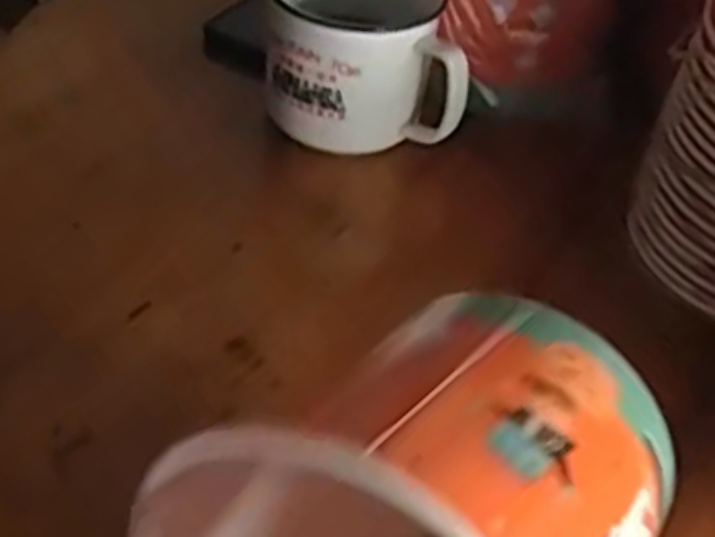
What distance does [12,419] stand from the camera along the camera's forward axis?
49.3 centimetres

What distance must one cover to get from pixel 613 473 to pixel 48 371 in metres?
0.295

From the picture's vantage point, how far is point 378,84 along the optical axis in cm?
61.6

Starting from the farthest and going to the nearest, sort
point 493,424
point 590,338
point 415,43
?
point 415,43 > point 590,338 > point 493,424

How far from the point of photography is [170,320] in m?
0.532

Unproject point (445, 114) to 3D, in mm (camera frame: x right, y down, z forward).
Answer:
(53, -92, 624)

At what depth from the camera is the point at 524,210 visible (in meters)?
0.652

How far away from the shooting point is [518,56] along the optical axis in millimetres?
657

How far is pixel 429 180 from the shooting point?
0.651 meters

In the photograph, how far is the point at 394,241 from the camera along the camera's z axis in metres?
0.612

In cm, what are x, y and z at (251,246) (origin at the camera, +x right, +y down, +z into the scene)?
(-5.8, -1.2, 57.2)

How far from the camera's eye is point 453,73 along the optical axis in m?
0.604

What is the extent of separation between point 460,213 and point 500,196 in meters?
0.033

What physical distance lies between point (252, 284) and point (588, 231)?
22.5 centimetres

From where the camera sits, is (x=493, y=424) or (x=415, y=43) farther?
(x=415, y=43)

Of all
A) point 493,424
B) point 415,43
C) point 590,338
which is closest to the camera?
point 493,424

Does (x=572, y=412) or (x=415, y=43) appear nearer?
(x=572, y=412)

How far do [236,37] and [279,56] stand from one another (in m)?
0.118

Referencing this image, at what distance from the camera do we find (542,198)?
66.3cm

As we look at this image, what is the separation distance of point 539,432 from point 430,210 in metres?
0.328

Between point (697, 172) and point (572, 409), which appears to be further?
point (697, 172)

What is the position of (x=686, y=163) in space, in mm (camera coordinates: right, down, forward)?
(176, -56, 556)
